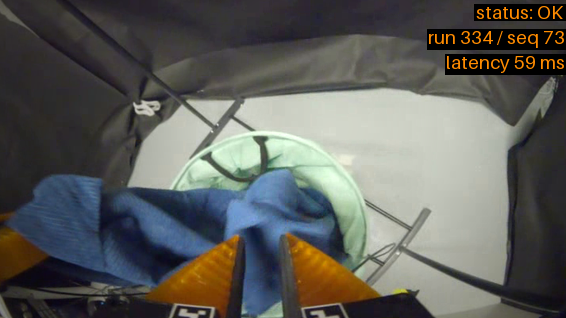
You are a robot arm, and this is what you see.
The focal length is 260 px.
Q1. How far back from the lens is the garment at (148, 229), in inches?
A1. 5.6

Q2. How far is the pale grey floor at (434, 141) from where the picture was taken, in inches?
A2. 33.5

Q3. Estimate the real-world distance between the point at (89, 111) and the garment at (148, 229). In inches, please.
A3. 36.9

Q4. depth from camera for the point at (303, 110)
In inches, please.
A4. 42.0

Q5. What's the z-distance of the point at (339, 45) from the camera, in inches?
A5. 33.2

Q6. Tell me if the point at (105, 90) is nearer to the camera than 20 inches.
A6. no

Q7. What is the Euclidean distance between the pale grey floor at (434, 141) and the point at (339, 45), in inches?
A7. 21.6

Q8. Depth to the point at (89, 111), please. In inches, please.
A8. 29.9

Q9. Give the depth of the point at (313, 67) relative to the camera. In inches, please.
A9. 37.4

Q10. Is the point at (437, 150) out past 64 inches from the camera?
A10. no

